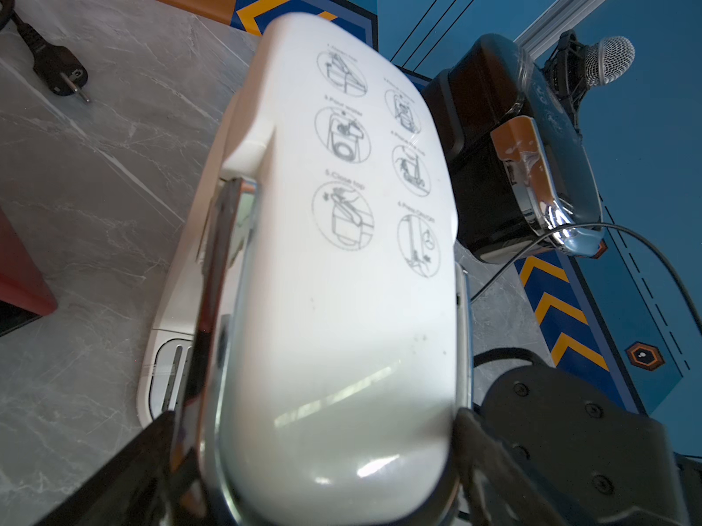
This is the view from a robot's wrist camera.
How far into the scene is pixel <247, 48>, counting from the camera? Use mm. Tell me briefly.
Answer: Measured from the camera, pixel <247, 48> is 422 mm away.
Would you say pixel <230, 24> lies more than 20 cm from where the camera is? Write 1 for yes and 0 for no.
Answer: 1
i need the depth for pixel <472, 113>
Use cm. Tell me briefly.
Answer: Pixel <472, 113> has a depth from the camera of 27.2 cm.
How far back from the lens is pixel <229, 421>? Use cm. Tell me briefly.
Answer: From the lens, pixel <229, 421> is about 6.2 cm away.
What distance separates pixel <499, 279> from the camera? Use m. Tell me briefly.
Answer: From where the picture was taken, pixel <499, 279> is about 0.605 m away.
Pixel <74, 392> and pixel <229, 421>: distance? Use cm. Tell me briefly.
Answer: Taking depth into account, pixel <74, 392> and pixel <229, 421> are 24.1 cm apart.
